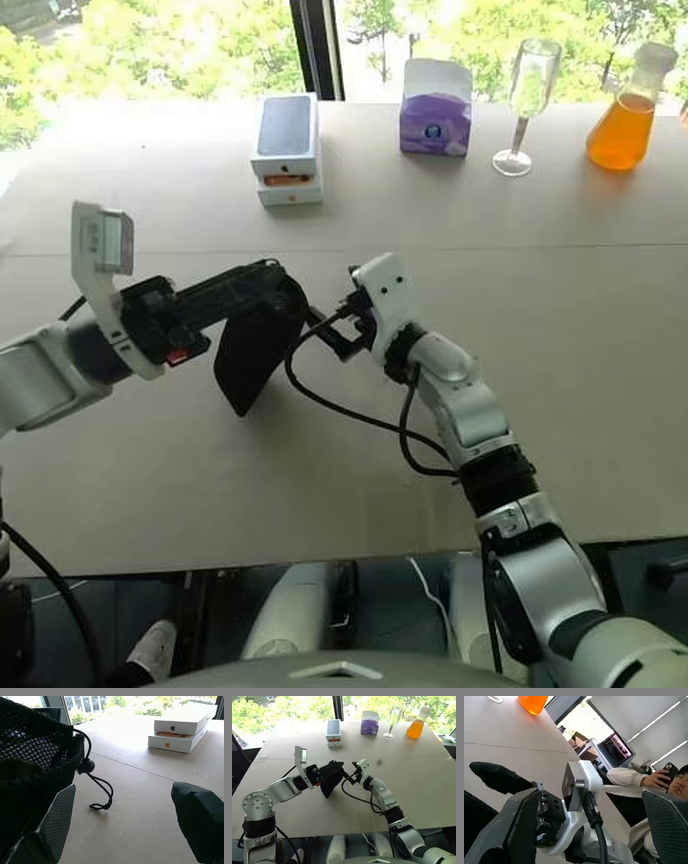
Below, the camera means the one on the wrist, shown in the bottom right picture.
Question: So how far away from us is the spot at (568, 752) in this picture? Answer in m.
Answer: 0.723 meters

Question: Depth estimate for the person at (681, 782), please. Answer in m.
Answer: 0.951 meters

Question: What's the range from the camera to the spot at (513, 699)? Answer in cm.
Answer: 60.6 centimeters

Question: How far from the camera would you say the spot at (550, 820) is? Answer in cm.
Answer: 18.0 centimeters

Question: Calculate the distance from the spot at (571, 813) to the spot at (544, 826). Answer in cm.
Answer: 3.1 centimeters

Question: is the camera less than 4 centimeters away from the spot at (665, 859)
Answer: no

